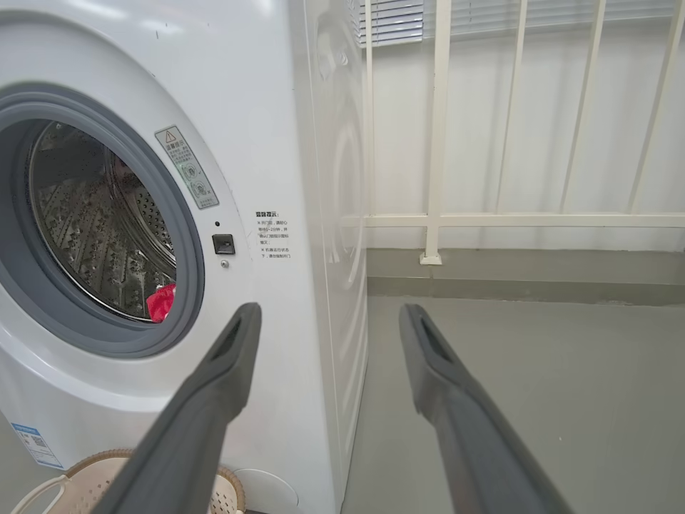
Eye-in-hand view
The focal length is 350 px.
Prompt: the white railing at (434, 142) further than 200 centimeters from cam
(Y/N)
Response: N

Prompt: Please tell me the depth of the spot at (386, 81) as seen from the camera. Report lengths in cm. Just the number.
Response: 120.3

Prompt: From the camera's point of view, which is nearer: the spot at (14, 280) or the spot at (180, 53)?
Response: spot at (180, 53)

